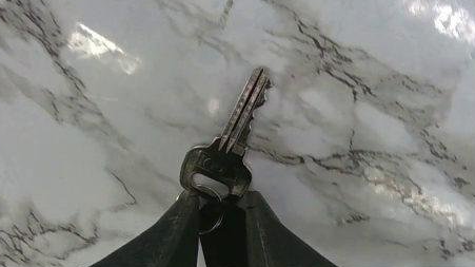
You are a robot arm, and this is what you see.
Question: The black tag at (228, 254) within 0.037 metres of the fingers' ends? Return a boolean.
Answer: True

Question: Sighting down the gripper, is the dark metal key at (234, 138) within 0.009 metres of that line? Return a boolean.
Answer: False

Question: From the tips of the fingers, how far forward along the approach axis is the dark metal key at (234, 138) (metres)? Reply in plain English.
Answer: The gripper's remaining advance to be level with the dark metal key at (234, 138) is 0.013 metres.

